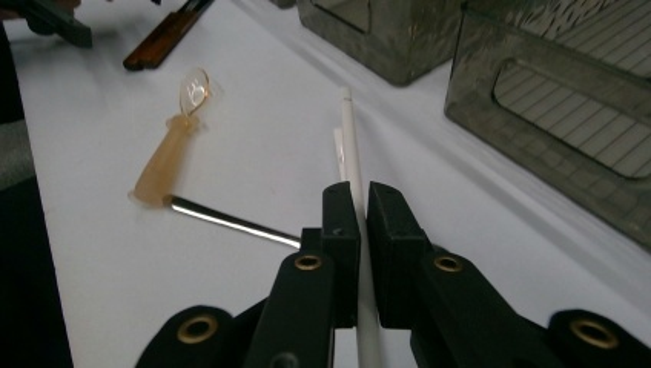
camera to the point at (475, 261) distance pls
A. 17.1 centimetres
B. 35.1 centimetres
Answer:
A.
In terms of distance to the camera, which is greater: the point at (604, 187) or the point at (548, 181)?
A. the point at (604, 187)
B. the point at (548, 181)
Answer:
B.
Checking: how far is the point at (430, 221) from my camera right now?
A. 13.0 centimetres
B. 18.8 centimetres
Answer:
B.
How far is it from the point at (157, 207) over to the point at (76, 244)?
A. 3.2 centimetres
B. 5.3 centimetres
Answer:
B.
